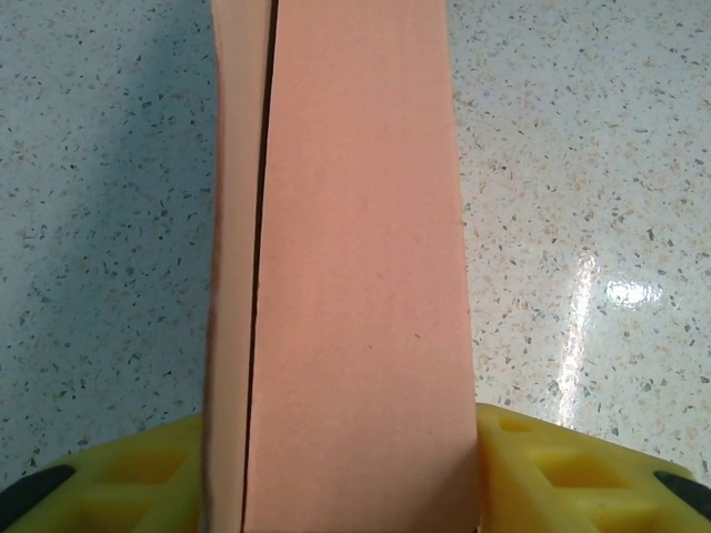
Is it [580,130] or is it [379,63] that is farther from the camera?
[580,130]

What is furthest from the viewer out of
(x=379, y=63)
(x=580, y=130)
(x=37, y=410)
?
(x=580, y=130)

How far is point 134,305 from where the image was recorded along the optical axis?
0.181 m

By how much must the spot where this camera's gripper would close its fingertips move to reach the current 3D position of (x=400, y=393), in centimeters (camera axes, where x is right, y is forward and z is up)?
(0.6, -2.0, 1.3)

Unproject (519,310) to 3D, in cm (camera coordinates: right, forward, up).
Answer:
(7.0, 18.3, -1.9)

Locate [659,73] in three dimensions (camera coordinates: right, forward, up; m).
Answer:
(0.155, 0.219, 0.098)

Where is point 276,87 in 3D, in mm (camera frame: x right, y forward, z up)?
(-16, 89, 37)

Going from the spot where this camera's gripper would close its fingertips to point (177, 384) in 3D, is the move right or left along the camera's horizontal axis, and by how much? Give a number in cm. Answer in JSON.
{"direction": "left", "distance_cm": 7.3}

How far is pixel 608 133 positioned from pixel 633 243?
0.186 ft

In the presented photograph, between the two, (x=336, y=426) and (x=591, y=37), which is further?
(x=591, y=37)

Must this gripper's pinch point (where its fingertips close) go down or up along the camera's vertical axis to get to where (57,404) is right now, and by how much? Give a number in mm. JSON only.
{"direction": "down", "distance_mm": 21}

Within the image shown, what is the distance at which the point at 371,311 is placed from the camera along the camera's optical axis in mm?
77

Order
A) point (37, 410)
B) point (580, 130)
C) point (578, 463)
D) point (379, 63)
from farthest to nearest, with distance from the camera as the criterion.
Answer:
1. point (580, 130)
2. point (37, 410)
3. point (379, 63)
4. point (578, 463)

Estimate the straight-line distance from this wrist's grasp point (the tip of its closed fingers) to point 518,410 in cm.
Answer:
10.4

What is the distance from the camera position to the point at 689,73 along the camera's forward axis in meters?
0.219

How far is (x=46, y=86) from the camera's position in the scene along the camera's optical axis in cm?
21.0

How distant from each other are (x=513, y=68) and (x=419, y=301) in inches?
7.46

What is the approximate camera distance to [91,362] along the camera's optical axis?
0.570 feet

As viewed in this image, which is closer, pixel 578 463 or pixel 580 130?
pixel 578 463

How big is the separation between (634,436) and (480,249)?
9.6 cm

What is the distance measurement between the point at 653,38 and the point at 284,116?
0.237m

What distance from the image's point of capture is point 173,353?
0.576 ft

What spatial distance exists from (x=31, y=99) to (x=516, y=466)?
0.257m

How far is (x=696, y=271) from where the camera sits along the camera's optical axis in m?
0.189

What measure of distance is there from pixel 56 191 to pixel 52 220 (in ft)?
0.047

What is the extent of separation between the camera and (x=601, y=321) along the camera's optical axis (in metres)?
0.183

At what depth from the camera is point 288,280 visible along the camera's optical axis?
7.7 cm
